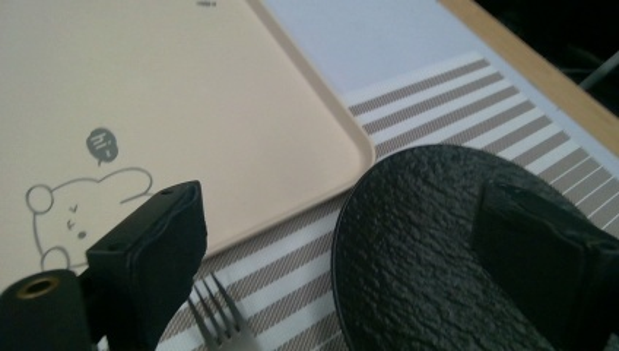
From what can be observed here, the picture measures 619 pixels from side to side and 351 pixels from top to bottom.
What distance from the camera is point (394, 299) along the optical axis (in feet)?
0.642

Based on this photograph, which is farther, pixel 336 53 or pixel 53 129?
pixel 336 53

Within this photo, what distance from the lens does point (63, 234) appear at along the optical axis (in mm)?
193

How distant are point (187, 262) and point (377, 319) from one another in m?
0.139

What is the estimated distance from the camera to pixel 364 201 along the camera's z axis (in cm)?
21.7

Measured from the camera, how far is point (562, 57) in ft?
4.915

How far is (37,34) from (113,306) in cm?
32.1

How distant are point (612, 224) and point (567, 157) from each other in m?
0.069

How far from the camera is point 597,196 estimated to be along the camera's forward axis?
28.1cm

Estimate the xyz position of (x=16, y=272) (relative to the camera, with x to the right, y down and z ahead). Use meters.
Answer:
(-0.165, 0.055, 0.179)

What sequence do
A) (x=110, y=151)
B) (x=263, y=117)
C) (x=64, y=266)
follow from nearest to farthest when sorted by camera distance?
(x=64, y=266) < (x=110, y=151) < (x=263, y=117)

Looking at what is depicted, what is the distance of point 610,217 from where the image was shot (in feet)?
0.890

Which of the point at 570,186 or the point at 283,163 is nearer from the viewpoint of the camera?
the point at 283,163

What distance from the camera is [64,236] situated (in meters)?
0.193

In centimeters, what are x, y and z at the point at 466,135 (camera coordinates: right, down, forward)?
(14.7, -3.7, 29.5)

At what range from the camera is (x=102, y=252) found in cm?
6.0

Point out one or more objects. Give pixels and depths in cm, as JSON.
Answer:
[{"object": "plate", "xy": [416, 247], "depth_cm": 21.8}]

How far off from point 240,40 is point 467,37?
27.2 cm
